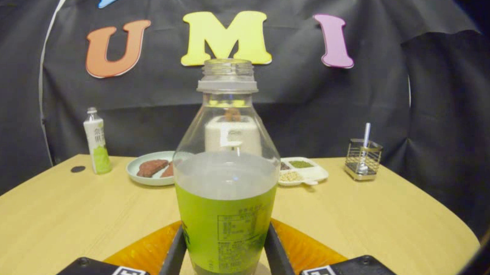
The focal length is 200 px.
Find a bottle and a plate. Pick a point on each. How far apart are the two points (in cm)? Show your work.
Bottle: at (225, 157), depth ≈ 9.8 cm
Plate: at (165, 154), depth ≈ 57.4 cm
Difference in the image plane ≈ 18.6 cm
Depth difference = 57.4 − 9.8 = 47.6 cm
Straight-line distance = √(difference in the image plane² + depth difference²) = √(18.6² + 47.6²) = 51.1 cm
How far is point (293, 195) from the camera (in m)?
0.364
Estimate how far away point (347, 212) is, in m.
0.283
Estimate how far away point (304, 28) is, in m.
0.590
